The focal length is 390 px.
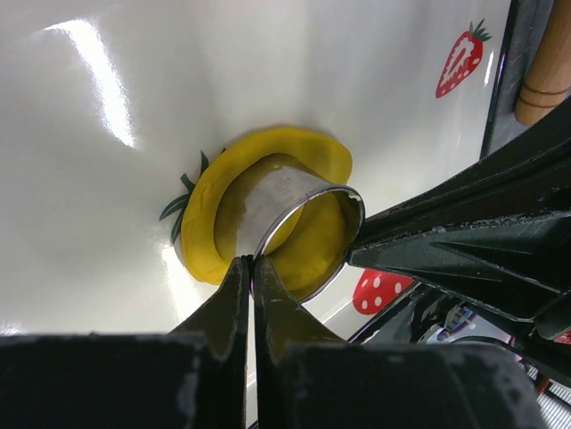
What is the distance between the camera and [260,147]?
158mm

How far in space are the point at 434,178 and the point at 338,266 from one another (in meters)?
0.131

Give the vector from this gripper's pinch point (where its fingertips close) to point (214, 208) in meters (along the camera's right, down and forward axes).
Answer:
(-0.016, -0.021, 0.009)

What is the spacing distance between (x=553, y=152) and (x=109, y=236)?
0.518 feet

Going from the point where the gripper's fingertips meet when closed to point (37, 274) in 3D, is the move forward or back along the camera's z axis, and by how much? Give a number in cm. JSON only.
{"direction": "back", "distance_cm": 2.7}

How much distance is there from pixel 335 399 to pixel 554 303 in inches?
6.54

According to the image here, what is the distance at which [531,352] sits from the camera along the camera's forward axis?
366mm

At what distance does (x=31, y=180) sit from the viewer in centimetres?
10.8

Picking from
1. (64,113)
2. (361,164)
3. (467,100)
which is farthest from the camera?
(467,100)

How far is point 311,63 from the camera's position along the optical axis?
0.518ft

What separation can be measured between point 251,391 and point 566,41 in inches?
12.52

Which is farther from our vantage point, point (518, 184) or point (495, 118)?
point (495, 118)

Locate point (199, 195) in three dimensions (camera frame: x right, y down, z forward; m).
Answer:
(-0.034, -0.007, 0.149)

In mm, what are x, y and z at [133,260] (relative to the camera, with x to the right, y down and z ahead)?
(-58, 18, 144)

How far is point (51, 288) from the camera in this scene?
0.127 metres

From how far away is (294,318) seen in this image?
87mm

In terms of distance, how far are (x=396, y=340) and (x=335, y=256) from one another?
0.794 ft

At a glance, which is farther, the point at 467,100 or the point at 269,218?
the point at 467,100

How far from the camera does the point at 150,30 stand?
0.111 meters

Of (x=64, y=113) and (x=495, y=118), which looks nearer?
(x=64, y=113)

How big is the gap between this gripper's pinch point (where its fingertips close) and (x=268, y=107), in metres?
0.062

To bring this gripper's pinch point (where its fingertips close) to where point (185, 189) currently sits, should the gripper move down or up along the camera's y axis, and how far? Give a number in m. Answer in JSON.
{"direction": "up", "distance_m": 0.029}

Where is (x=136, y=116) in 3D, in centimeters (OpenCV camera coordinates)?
(-4.8, -3.1, 12.0)

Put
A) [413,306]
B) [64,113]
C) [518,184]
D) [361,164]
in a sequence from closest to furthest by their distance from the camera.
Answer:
[64,113] < [518,184] < [361,164] < [413,306]

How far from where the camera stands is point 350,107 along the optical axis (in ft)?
0.609

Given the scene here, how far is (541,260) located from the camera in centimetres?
15.8

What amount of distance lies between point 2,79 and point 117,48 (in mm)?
31
